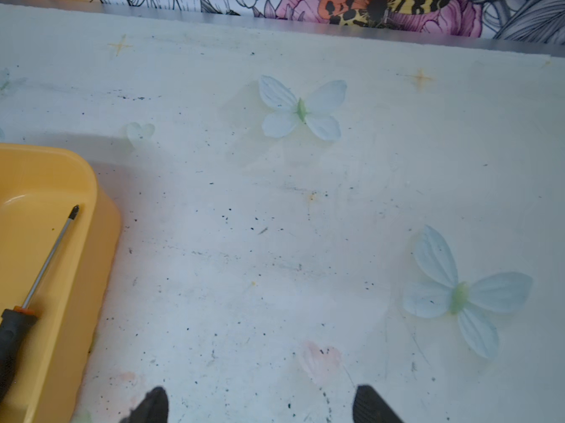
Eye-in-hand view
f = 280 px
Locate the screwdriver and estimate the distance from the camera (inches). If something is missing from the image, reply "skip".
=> (9, 326), 9 inches
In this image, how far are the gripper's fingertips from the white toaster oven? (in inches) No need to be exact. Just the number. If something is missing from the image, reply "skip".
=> skip
